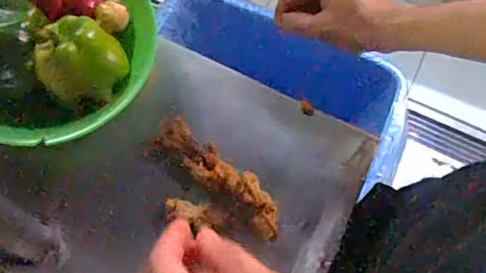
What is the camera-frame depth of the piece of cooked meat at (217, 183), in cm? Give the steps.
Edge pixels: (150, 143), (276, 239)
Actual size across the line of sight ≈ 15.7 cm
Apparent size = √((276 − 150)² + (239 − 143)²) = 158 px
Focal length ≈ 520 px
Depth = focal length × actual size / apparent size = 520 × 15.7 / 158 = 51.7 cm
